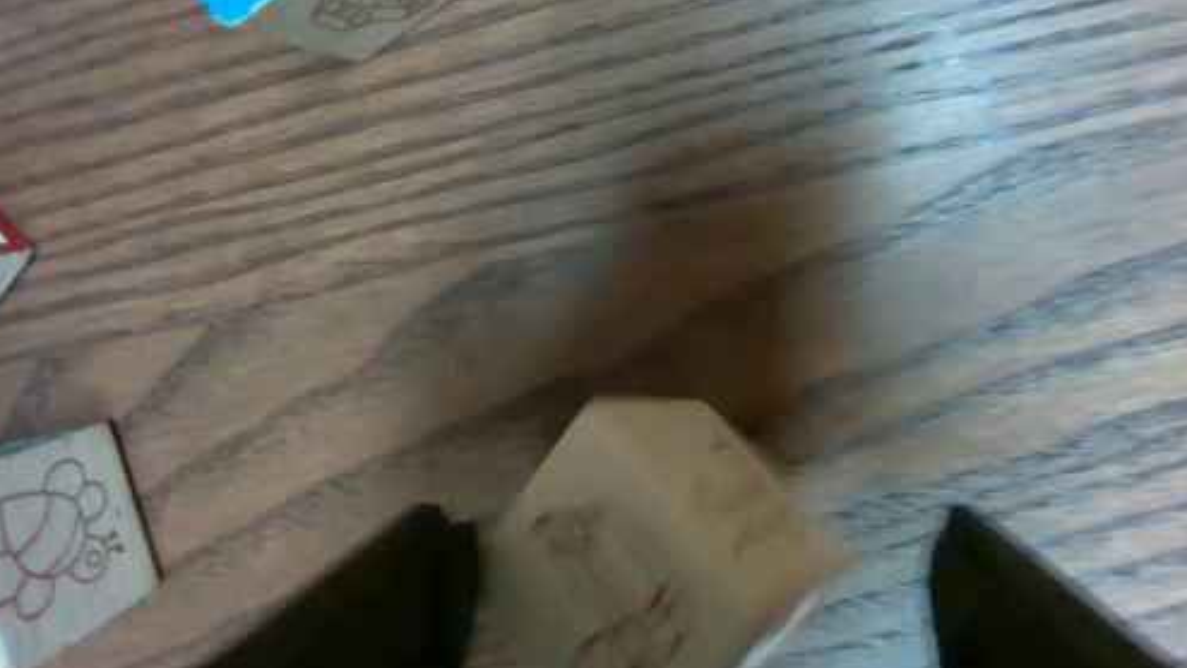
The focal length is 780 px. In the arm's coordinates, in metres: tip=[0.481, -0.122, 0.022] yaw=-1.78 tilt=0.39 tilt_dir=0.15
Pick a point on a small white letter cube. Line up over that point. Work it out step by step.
Small white letter cube: at (27, 556)
Spot straight below the gripper: (665, 549)
Gap right in the picture ≈ -0.098 m
Gap up in the picture ≈ -0.012 m
Picture right, in the arm's axes = (cos(yaw), sin(yaw)) = (cos(-1.78), sin(-1.78)) = (-0.208, -0.978)
Picture up, in the arm's axes = (-sin(yaw), cos(yaw)) = (0.978, -0.208)
Move = gap right × picture right + gap up × picture up = -0.098 × (-0.208, -0.978) + (-0.012) × (0.978, -0.208) = (0.009, 0.098) m
Target = tip + move = (0.481, -0.122) + (0.009, 0.098) = (0.490, -0.024) m
Length of the move = √(0.009² + 0.098²) = 0.098 m
Lined up before the move (within 0.02 m)? 0.098 ≥ 0.02, so no
